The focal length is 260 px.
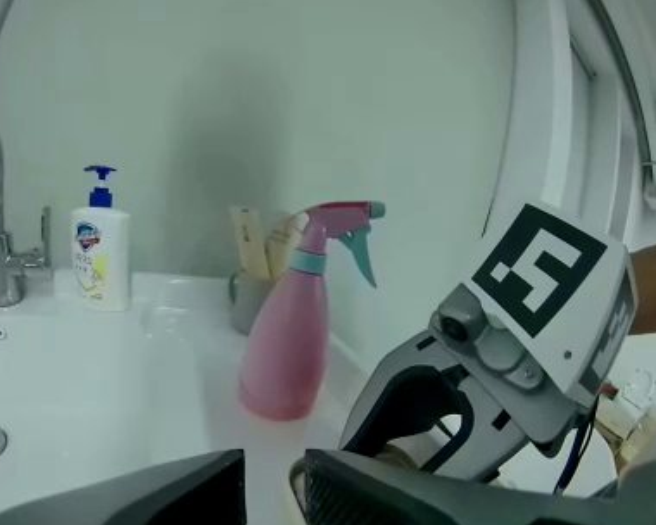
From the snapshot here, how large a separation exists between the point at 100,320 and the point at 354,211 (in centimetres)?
34.9

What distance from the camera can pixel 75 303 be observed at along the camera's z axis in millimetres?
277

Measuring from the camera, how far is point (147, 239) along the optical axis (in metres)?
0.481

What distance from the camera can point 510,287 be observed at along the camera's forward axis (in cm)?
12.5

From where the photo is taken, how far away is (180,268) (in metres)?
0.521

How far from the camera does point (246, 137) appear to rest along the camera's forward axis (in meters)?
0.543

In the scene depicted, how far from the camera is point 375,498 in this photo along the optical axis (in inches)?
2.06

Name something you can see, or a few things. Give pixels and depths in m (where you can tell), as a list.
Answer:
- tap (6,273)
- soap dispenser (99,240): 0.263 m

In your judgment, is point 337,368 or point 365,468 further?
point 337,368

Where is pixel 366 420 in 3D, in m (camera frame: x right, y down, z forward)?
(0.031, 0.107, 0.160)

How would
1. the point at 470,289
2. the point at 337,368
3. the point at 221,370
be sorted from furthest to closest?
the point at 337,368 > the point at 221,370 > the point at 470,289

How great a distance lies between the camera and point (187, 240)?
52.1cm

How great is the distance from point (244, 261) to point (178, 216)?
0.792ft

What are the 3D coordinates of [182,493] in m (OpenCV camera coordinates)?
(-0.039, 0.064, 0.047)

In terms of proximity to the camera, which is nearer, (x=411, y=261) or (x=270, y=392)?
(x=270, y=392)

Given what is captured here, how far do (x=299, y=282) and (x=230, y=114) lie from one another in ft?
1.606

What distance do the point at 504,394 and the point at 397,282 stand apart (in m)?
0.714

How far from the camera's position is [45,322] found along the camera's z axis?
8.79 inches
